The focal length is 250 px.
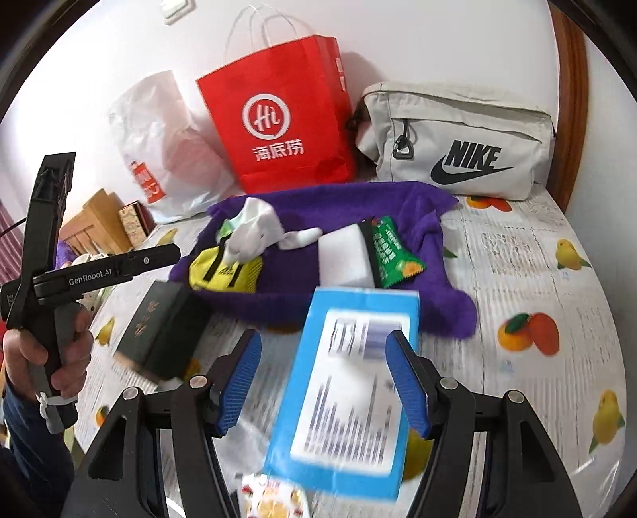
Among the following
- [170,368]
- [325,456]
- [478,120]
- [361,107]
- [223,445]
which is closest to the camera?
[325,456]

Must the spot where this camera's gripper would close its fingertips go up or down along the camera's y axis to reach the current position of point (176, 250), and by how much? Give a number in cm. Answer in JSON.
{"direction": "up", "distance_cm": 5.5}

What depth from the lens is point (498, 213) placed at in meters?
0.304

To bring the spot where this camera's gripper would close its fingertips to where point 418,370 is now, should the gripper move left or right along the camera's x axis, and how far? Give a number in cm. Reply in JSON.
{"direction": "right", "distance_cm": 3.6}

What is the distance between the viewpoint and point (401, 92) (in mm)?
276

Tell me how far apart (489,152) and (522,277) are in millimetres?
191

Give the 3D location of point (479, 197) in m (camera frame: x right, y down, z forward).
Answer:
(0.261, -0.123, 0.338)

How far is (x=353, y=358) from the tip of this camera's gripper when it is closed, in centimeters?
4.3

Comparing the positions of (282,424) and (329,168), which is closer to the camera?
(282,424)

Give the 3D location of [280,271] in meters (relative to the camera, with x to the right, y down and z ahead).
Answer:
(-0.056, 0.001, 0.309)

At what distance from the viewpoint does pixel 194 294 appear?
0.847ft

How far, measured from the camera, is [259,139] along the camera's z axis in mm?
372

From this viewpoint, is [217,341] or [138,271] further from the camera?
[217,341]

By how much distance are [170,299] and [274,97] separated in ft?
1.066

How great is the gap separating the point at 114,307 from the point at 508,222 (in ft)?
2.338

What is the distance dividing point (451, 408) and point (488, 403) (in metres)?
0.020

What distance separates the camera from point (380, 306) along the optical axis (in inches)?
7.19

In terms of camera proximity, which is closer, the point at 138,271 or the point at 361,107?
the point at 138,271

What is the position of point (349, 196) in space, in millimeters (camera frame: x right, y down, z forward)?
(39, -112, 359)

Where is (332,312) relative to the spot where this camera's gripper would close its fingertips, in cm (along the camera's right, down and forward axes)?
(0.5, -0.4, 5.9)

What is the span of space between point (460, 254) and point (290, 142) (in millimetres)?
312

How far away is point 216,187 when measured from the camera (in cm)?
44.6

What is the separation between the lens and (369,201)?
0.351 meters

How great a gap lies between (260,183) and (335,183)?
0.493 ft

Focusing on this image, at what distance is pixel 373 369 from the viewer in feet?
0.499

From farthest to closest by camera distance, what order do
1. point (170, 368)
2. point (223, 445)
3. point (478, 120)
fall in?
point (478, 120)
point (170, 368)
point (223, 445)

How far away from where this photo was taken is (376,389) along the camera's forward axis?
0.143 metres
